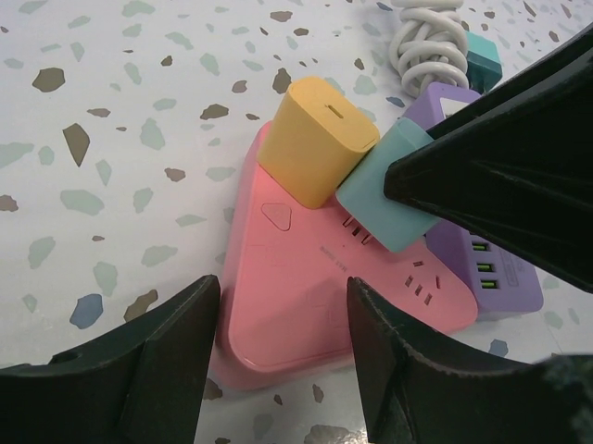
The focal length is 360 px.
If someone looked at this image through the back of the sheet, on which side of the pink power strip would they see the purple socket block near (517, 295), left or right?
Left.
If sunlight bounced off a mirror at the yellow plug near (320, 136) and landed on the teal plug near (485, 68), which way in the frame would the reflected light travel, right or left?
Right.
In a horizontally flipped copy of this image, which side of the pink power strip would the purple socket block near (517, 295) be on, right or left?
Left.
Dragging both straight at the camera, does the yellow plug near (320, 136) reach it after the teal plug near (485, 68)?
No.
Someone ordered these by distance from the lens, farthest first: the teal plug near (485, 68), then the pink power strip. Is that correct or wrong?
Correct.
If someone named the wrong side of the yellow plug near (320, 136) for the teal plug near (485, 68) from the camera's view, which side would the error say: right or left?
Left.
